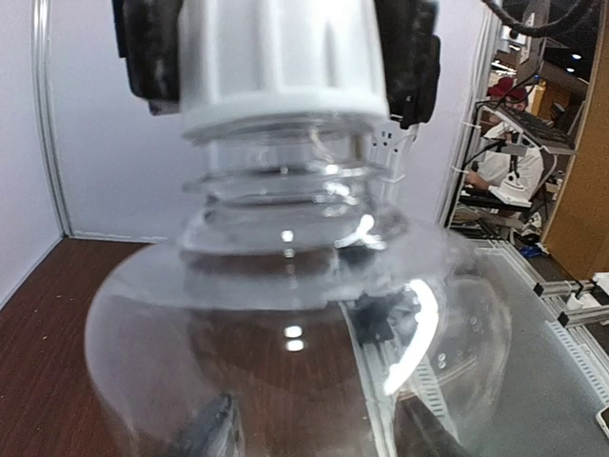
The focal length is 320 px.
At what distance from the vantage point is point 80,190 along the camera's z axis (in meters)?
0.67

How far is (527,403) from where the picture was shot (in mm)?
394

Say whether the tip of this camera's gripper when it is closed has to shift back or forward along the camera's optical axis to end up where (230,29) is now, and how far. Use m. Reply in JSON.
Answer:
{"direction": "back", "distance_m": 0.046}

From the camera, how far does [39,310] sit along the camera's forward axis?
1.476 feet

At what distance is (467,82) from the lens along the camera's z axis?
609mm

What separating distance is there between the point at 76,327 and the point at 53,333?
0.155 ft

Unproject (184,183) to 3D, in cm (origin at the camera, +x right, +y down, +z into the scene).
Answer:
(-29.4, -12.5, 68.5)

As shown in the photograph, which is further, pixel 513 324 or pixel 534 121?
pixel 534 121

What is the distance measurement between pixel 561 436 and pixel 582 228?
246.4 centimetres

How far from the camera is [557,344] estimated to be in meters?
0.51

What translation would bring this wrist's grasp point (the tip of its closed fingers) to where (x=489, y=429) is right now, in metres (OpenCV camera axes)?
(0.257, 0.226, 0.267)

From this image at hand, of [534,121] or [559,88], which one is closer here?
[534,121]

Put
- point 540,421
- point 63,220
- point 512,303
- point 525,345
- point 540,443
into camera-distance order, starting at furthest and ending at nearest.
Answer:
point 63,220 > point 512,303 > point 525,345 > point 540,421 > point 540,443

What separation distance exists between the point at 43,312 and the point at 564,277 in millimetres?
3016

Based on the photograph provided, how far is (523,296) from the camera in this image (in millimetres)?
644

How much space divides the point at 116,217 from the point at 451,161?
33.31 inches

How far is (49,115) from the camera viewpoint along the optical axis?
1.813 ft

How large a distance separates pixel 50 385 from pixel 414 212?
0.84 m

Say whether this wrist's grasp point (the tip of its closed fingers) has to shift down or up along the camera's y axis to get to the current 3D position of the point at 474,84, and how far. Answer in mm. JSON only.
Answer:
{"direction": "up", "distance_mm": 400}

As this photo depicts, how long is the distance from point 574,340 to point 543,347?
0.367ft

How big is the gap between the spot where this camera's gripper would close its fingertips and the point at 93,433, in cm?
40.8

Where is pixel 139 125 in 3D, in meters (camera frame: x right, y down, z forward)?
(-0.381, -0.248, 0.605)

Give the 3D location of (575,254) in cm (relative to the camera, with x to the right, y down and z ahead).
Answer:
(216.6, 13.6, 202.9)

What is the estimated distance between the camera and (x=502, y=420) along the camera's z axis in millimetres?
372

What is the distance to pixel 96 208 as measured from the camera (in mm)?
698

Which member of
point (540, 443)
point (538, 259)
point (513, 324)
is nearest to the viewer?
point (540, 443)

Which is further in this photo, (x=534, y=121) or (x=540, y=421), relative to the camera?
(x=534, y=121)
